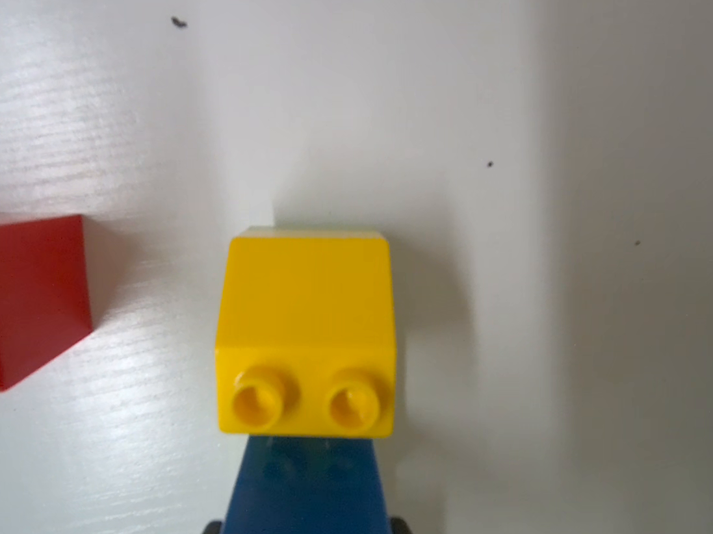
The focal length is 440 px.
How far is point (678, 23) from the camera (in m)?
0.106
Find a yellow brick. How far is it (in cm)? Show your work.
Position in the image: (303, 304)
Edge pixels: (217, 330), (395, 335)
Apparent size = √((395 − 217)² + (335 − 330)²) = 178 px
Real size ≈ 3.1 cm
Depth = focal length × real size ÷ apparent size = 440 × 3.1 ÷ 178 = 7.7 cm
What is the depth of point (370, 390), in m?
0.074
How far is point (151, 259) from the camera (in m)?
0.118
